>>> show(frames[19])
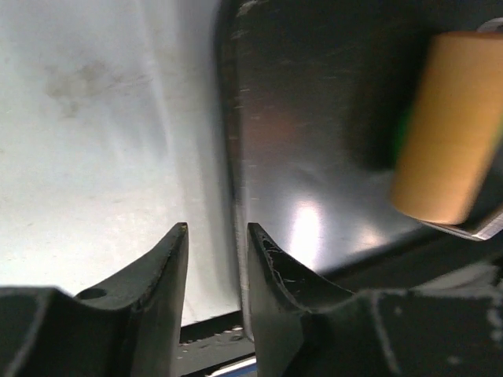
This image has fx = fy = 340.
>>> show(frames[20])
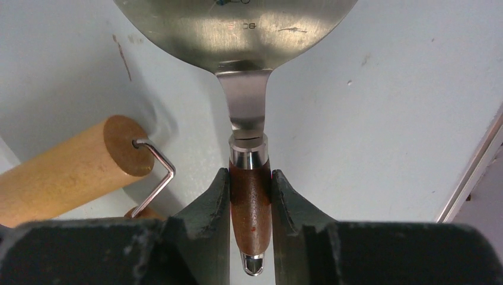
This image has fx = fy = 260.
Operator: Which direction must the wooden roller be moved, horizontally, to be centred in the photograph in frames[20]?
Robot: right
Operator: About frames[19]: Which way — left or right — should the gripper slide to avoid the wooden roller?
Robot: left
